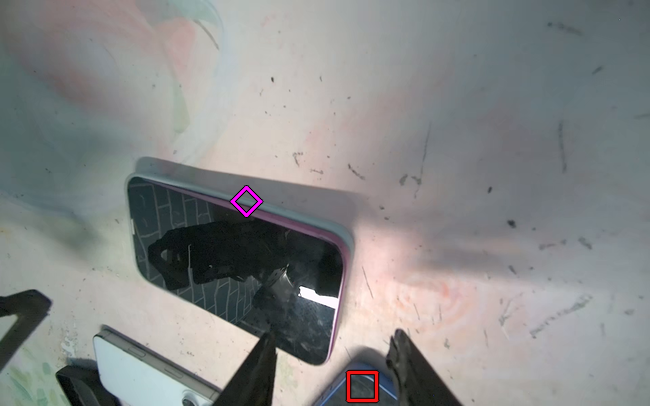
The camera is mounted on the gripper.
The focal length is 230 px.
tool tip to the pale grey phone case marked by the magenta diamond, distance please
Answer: 8.3 centimetres
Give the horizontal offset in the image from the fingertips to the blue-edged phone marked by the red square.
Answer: right by 1.9 centimetres
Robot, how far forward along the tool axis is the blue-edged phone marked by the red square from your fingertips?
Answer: 1.4 centimetres
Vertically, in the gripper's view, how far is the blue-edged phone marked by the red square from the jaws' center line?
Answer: down by 5.5 centimetres
